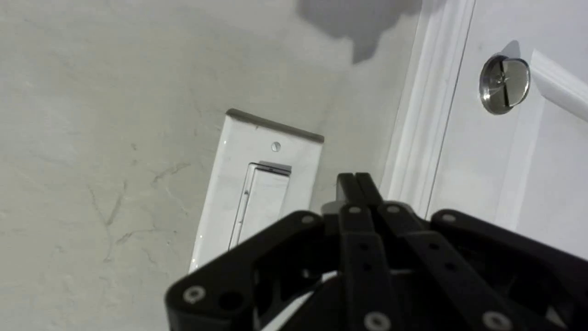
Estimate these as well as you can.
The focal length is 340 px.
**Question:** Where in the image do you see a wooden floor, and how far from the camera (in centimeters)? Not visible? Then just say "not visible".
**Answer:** not visible

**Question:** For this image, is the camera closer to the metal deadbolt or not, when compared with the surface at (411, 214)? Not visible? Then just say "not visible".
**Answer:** No.

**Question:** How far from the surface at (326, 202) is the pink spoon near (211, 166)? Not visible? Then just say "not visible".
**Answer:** not visible

